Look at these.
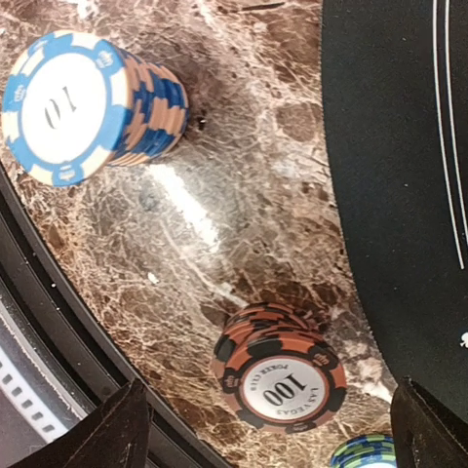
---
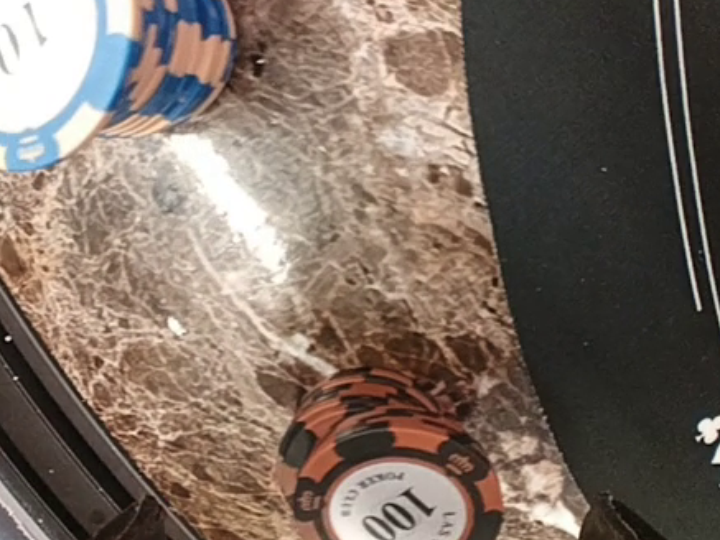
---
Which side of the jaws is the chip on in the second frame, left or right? left
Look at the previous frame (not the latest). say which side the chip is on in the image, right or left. left
